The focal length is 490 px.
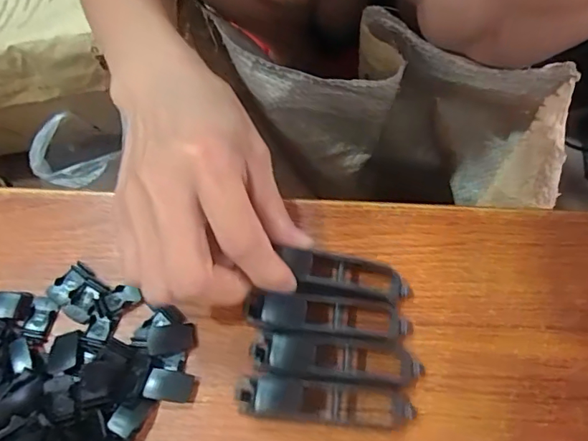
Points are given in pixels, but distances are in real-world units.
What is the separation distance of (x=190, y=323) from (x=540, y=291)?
0.564ft

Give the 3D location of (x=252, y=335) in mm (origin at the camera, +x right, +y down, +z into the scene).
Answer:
(-19, 54, 242)

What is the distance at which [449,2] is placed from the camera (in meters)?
0.262

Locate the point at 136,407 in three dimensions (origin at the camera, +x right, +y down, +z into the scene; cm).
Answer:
(-6.7, 8.1, 22.8)

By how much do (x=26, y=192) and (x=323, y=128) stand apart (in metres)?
0.217

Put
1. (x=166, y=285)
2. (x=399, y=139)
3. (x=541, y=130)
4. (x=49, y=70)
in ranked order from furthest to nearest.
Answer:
(x=49, y=70) → (x=399, y=139) → (x=541, y=130) → (x=166, y=285)

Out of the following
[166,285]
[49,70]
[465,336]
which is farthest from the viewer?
[49,70]

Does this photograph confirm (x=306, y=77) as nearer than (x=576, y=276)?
No

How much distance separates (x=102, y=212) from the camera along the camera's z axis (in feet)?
0.891

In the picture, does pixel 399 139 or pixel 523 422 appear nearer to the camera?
pixel 523 422

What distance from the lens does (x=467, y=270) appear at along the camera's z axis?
24.3cm

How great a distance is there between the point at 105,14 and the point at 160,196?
161 mm

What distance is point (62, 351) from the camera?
9.46 inches

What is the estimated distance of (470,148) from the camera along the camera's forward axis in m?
0.441

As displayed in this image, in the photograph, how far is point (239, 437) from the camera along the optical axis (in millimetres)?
225

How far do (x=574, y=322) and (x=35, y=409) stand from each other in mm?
246

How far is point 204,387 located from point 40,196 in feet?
0.453

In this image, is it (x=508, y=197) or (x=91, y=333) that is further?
(x=508, y=197)

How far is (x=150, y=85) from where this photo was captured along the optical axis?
0.794 ft

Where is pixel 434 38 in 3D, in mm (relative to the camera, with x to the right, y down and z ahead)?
(98, -126, 321)

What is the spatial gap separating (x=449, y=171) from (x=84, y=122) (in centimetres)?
60.9

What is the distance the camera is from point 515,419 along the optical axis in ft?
0.714

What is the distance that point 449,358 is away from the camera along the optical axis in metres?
0.229
